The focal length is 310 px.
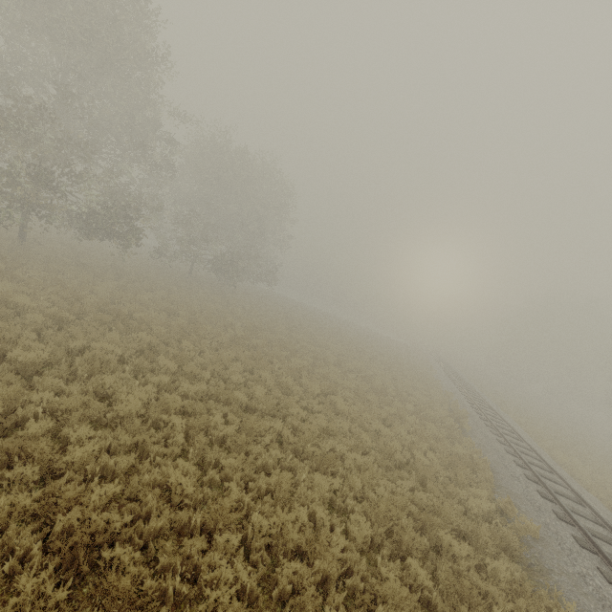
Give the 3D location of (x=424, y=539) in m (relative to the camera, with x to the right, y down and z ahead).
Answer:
(2.76, 5.47, 7.16)

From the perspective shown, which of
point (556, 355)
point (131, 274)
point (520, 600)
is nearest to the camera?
point (520, 600)

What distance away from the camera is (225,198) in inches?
1346

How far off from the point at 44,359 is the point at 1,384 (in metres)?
0.99

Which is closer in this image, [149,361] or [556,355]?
[149,361]

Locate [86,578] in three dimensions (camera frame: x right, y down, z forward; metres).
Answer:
(-3.06, 3.80, 4.27)

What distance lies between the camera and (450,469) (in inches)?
463

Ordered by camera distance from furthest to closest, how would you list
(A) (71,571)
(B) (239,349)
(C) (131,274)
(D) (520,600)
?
(C) (131,274) > (B) (239,349) > (D) (520,600) > (A) (71,571)

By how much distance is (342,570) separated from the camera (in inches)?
219

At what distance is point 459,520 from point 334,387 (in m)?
7.46

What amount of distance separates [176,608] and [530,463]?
1612cm

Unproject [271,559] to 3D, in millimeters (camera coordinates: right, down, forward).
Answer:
(-635, 4618, 5566)

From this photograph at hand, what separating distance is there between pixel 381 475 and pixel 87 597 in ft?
24.9

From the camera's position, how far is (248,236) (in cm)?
3353

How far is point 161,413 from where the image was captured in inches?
318

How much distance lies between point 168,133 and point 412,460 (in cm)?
2633

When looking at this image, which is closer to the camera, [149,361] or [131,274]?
[149,361]

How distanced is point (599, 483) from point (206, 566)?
21767mm

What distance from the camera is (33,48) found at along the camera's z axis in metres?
17.7

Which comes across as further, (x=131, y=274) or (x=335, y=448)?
(x=131, y=274)

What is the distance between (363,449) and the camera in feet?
34.2

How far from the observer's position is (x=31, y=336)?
9.30 m
